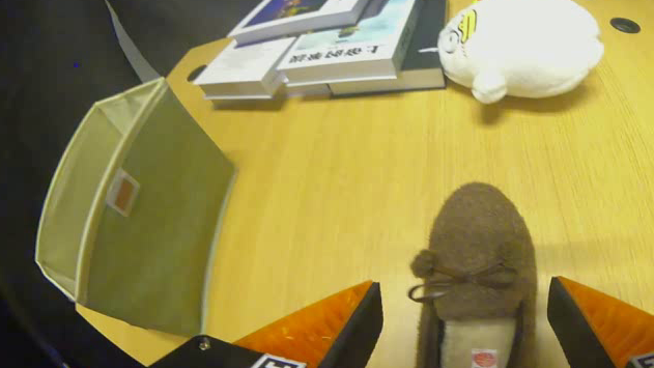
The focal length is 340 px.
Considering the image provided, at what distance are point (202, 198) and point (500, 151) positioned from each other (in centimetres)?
35.1

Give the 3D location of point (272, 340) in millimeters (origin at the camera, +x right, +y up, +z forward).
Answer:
(-25, -61, 108)

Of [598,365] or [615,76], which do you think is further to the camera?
[615,76]

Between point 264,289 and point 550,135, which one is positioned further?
point 264,289

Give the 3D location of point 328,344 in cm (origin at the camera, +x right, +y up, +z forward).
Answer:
(-0.5, -6.1, 10.4)

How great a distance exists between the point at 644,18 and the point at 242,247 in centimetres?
74.9

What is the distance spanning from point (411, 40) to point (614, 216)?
0.365m

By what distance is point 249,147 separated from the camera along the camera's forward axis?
1.602ft

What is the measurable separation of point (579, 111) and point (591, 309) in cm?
32.0

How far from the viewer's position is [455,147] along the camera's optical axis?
34.6 centimetres

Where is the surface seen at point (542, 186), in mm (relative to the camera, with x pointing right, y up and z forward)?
(204, -5, 280)

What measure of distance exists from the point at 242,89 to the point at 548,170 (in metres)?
0.429

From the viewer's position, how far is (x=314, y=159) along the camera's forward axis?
42.3 centimetres

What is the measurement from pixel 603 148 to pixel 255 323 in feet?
1.430

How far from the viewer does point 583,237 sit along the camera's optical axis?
236mm

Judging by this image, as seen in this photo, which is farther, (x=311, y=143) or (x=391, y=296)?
(x=311, y=143)

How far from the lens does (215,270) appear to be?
40.5cm

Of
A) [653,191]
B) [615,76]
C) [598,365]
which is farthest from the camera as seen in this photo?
[615,76]

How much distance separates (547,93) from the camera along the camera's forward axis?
0.301 metres

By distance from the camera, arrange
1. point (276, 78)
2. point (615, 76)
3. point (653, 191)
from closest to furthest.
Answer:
point (653, 191)
point (615, 76)
point (276, 78)

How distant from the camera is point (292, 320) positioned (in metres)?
0.122

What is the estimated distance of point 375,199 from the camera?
35.6 centimetres

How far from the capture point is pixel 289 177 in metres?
0.425
